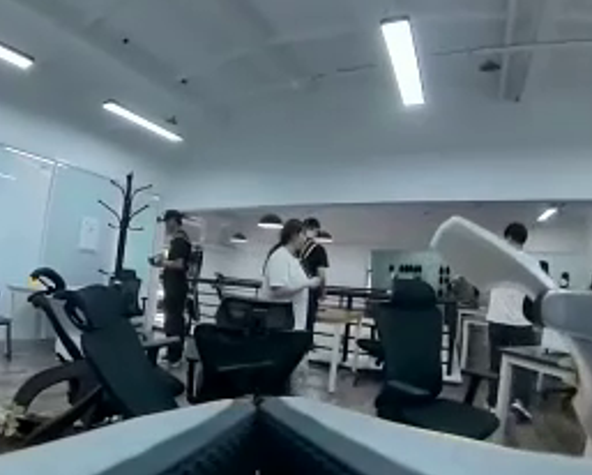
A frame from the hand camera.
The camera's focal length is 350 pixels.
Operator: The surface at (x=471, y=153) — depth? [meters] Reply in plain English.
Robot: From the lens, the surface at (x=471, y=153) is about 4.073 meters away.
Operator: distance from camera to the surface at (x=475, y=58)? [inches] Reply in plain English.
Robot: Seen from the camera, the surface at (x=475, y=58) lies at a depth of 138.6 inches.
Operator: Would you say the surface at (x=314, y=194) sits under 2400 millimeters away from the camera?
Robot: no
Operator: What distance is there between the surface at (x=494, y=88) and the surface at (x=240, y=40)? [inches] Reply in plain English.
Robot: The straight-line distance between the surface at (x=494, y=88) and the surface at (x=240, y=40) is 126.1 inches.
